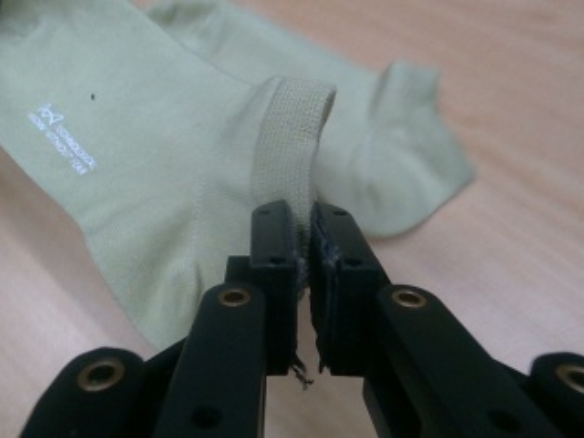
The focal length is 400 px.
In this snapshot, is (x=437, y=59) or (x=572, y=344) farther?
(x=437, y=59)

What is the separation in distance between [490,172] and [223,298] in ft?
0.599

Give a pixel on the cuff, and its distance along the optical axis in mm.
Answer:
(400, 128), 217 mm

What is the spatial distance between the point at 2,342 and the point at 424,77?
25.4 centimetres

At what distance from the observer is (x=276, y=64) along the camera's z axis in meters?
0.233

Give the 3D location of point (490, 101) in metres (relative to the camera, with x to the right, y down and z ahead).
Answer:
(0.108, -0.065, 0.227)

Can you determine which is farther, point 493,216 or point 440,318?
point 493,216

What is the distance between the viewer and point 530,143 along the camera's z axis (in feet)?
0.711

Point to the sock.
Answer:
[146, 156]

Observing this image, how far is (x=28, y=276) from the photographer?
6.99 inches

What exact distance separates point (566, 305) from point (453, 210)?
61 millimetres

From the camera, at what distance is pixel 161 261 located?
105mm

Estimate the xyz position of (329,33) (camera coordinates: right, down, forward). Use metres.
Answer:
(0.022, -0.113, 0.244)

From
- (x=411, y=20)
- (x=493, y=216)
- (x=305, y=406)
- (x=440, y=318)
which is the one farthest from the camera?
(x=411, y=20)

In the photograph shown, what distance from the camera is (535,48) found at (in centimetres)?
24.3

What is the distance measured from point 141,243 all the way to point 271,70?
0.160m

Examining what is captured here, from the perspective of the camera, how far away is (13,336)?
0.548 ft

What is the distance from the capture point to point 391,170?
0.679ft

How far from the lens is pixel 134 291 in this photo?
4.02 inches
